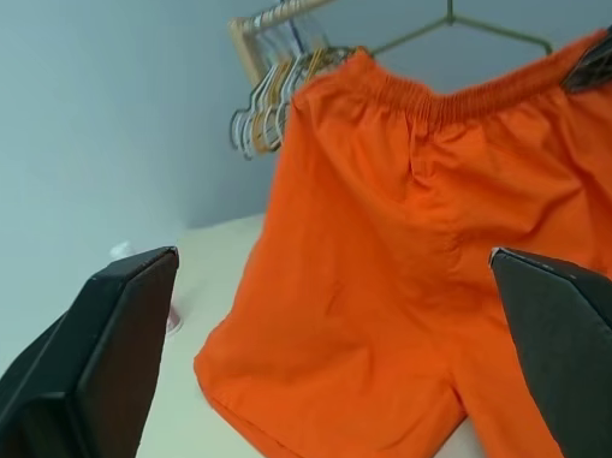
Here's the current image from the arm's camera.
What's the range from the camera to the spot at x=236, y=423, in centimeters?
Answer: 38.3 cm
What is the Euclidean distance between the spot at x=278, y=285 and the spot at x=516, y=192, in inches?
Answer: 7.1 in
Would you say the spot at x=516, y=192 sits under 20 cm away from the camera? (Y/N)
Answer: N
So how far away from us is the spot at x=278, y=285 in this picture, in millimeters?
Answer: 366 mm
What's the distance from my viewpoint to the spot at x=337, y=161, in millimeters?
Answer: 344 mm
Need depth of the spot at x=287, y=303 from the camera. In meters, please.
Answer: 0.367 m
